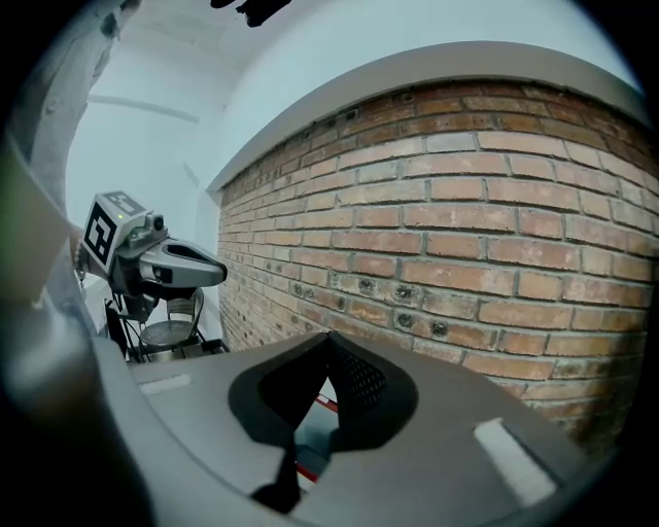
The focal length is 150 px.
Please estimate how far the surface at 413,230 lies from the surface at 188,237.
Answer:
150.2 cm
Please tell me the depth of the surface at 250,324 as seen from the camera.
Answer:
78.1 cm
I want to know how far the surface at 377,154 is from the camera.
Answer:
35.4 cm
How far into the scene is the surface at 388,294, counting from the camera?
Answer:
34.4 cm
camera distance: the surface at 188,237 less than the surface at 422,283? True or false?
Answer:
false
